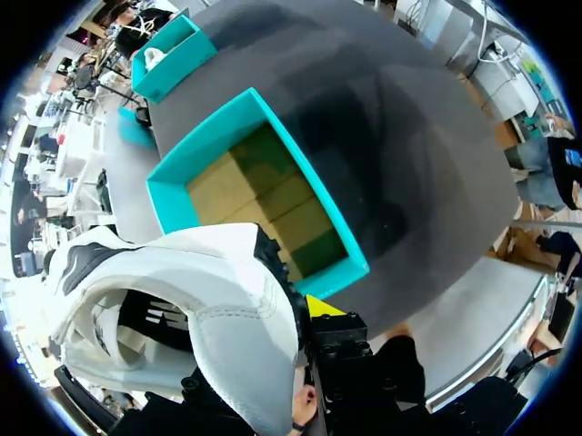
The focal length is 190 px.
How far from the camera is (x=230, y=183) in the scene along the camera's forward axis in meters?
0.435

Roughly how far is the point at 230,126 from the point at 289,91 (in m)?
0.191

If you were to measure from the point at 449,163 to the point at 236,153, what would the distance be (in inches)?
21.19

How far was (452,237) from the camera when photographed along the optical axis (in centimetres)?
35.1

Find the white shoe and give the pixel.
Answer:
(218, 291)

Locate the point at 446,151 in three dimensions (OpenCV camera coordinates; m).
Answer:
(0.398, -0.181, 0.345)

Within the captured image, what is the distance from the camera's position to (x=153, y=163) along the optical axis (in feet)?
3.237

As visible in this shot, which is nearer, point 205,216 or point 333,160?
point 333,160

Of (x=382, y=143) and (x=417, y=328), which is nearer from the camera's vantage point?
(x=382, y=143)

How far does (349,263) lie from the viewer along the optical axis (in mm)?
334

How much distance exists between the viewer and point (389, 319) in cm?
38.6

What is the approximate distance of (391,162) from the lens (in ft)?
1.235

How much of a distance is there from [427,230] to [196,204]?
22.43 inches

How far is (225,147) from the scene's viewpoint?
418mm

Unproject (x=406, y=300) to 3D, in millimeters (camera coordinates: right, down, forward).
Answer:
(282, 190, 378)

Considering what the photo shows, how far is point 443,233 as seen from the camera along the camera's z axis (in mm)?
357

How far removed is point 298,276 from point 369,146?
334 millimetres
